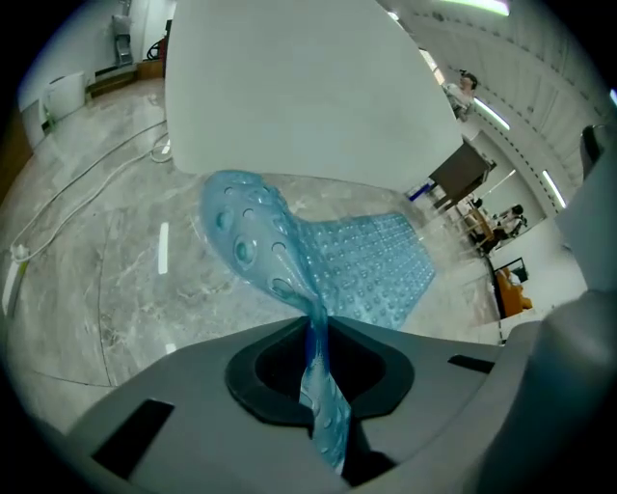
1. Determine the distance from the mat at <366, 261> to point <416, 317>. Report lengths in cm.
approx 30 cm
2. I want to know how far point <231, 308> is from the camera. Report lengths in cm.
Its depth is about 25 cm.
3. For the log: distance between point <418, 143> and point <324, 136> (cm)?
Around 51 cm, point to point.
